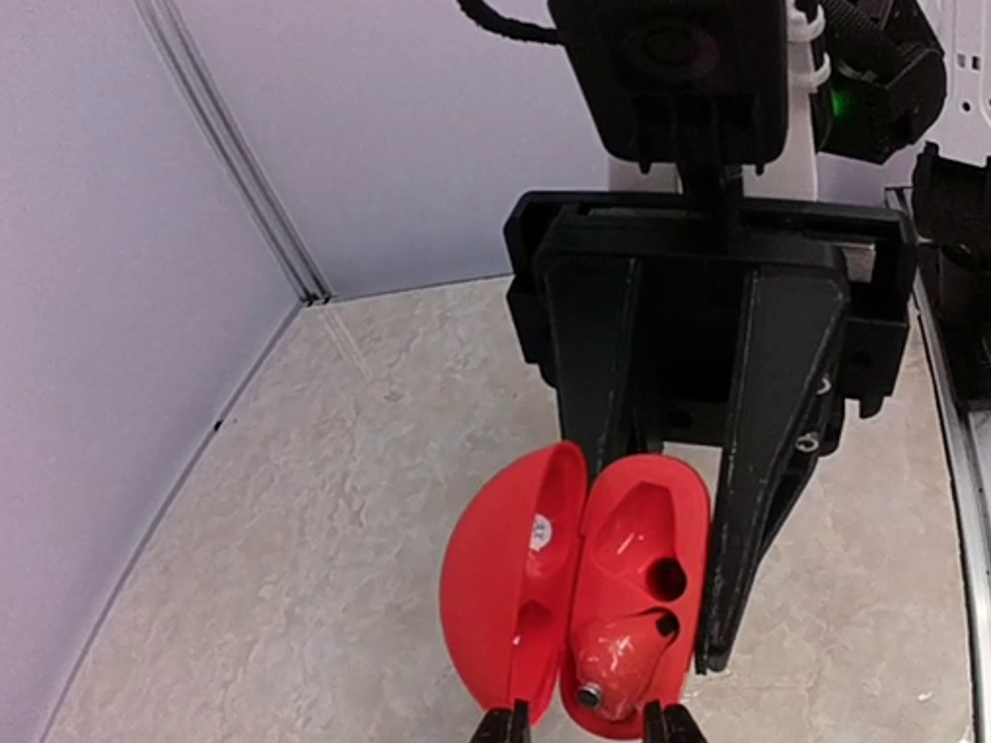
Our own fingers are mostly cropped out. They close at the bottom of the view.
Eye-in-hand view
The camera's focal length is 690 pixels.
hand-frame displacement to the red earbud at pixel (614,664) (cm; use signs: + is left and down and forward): [+0, +0, +1]
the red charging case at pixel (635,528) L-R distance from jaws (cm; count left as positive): -1
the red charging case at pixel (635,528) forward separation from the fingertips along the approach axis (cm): 3
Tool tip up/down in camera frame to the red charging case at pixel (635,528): up
